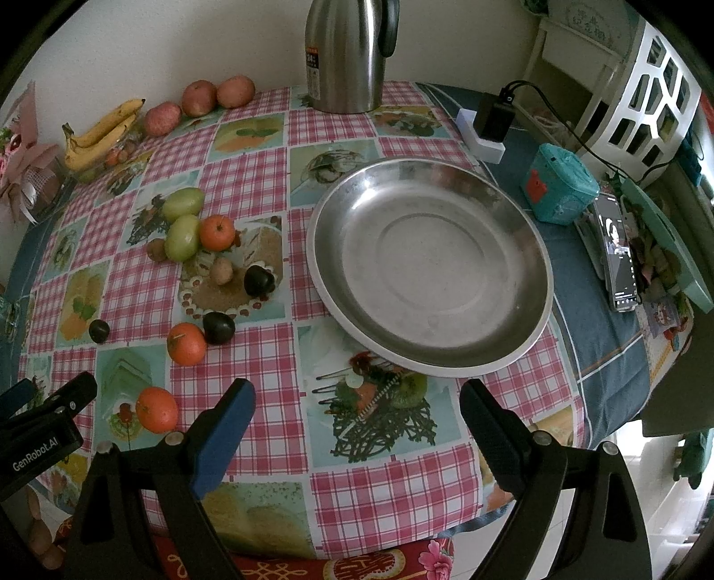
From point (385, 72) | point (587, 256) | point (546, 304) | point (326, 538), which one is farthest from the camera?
point (385, 72)

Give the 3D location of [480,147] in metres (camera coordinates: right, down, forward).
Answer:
(0.176, -0.225, 0.310)

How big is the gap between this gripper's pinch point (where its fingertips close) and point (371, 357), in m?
0.089

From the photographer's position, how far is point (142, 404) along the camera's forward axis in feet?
0.525

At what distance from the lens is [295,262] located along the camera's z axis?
252mm

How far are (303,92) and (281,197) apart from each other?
315mm

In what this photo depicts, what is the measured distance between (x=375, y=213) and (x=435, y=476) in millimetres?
250

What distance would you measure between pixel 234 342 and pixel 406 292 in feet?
0.517

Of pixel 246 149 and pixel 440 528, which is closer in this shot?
pixel 440 528

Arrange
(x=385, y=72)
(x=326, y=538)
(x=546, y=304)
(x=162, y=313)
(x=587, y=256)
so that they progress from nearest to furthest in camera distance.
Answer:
(x=326, y=538)
(x=546, y=304)
(x=162, y=313)
(x=587, y=256)
(x=385, y=72)

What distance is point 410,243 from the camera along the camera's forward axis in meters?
0.262

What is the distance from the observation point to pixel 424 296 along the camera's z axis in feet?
0.788

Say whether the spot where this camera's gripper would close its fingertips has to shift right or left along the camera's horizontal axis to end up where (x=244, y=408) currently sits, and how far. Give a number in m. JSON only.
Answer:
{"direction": "left", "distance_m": 0.045}

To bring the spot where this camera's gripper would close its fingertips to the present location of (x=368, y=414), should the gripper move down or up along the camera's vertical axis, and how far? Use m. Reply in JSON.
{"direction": "down", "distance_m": 0.045}

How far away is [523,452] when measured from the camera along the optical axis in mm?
61

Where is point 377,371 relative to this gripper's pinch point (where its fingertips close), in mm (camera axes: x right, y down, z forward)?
(16, 15, 84)

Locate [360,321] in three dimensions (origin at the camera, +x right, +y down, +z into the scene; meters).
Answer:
(0.003, 0.012, 0.215)

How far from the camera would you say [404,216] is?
27.5cm

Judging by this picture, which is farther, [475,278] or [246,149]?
[246,149]

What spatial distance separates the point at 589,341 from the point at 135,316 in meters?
0.503

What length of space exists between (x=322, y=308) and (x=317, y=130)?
0.279 meters

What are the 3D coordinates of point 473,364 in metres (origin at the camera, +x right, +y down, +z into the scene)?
(0.088, 0.043, 0.188)

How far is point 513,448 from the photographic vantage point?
0.064 m

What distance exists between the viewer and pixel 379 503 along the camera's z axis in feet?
0.528

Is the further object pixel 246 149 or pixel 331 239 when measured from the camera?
pixel 246 149

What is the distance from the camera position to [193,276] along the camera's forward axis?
0.243 m

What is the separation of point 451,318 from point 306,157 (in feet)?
0.865
